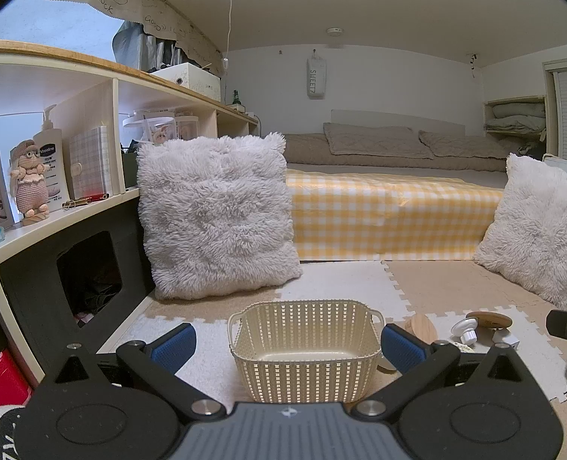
Give me the range from the camera to the surface at [405, 134]. (Unit: centimetres) Approx. 190.2 centimeters.
The cream plastic basket at [304, 339] closer than 81 centimeters to the lens? Yep.
am i right that the surface at [78, 131] is further from camera than the surface at [473, 223] Nope.
What's the distance to the surface at [406, 68] from the camera position in centimetres? Approx. 182.5 centimeters.
Roughly how far is the surface at [78, 131] from the cream plastic basket at [304, 339] in the actual scene in centimetres? Approx. 62.9 centimeters.
